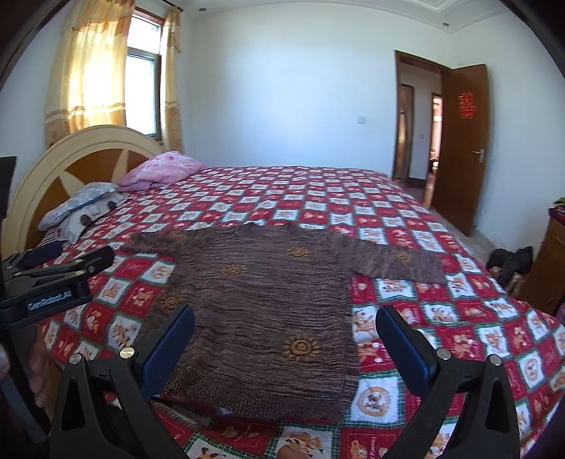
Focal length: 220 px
distance from camera to pixel 380,142? Give it in feet.
approx. 7.2 feet

distance from camera to pixel 125,222? Give it in feet.
approx. 2.4 feet

distance from camera to pixel 223,343? Give it in feet.
approx. 1.0 feet

